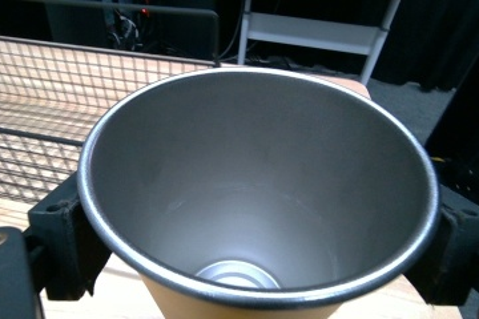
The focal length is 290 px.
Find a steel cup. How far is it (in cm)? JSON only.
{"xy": [256, 193], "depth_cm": 12.6}
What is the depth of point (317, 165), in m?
0.102
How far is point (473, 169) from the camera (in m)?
1.116
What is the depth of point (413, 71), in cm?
181.0
